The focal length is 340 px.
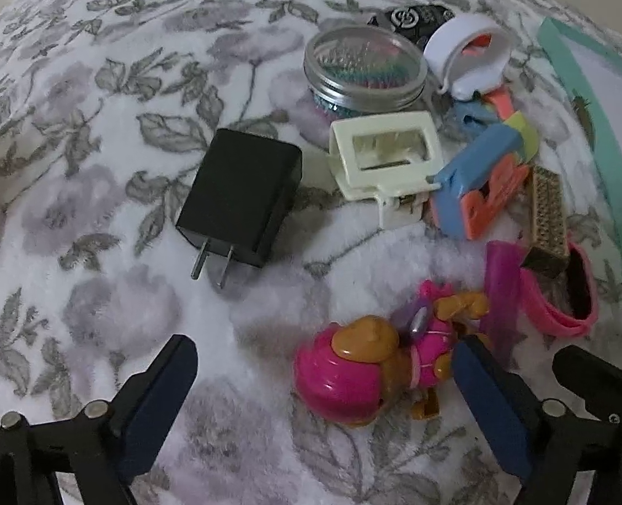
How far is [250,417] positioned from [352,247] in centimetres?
8.9

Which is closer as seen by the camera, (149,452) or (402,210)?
(149,452)

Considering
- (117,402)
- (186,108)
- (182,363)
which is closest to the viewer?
(117,402)

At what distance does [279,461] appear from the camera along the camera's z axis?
0.401ft

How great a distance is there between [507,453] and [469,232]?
100mm

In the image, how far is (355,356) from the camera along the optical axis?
106mm

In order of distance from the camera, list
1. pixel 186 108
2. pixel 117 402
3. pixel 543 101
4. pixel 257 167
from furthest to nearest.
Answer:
pixel 543 101, pixel 186 108, pixel 257 167, pixel 117 402

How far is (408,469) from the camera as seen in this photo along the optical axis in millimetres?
121

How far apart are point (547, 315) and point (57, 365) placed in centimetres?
24.4

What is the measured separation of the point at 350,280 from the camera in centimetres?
15.2

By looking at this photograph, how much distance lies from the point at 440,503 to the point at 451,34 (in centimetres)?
23.4

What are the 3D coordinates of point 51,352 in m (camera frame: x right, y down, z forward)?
(-0.134, 0.052, 0.132)

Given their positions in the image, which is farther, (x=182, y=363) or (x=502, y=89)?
(x=502, y=89)

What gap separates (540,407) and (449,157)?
0.15 meters

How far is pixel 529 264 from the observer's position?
0.13 metres

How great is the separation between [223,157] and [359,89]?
0.07m

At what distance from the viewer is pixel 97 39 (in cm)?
21.7

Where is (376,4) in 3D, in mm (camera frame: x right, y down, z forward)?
(55, -217, 236)

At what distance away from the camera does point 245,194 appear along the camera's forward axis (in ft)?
0.44

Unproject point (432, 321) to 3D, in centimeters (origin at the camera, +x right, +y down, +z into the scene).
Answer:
(4.7, 2.7, 12.4)

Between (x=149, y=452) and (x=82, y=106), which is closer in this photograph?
(x=149, y=452)

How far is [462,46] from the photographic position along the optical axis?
0.471 ft

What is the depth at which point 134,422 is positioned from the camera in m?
0.07
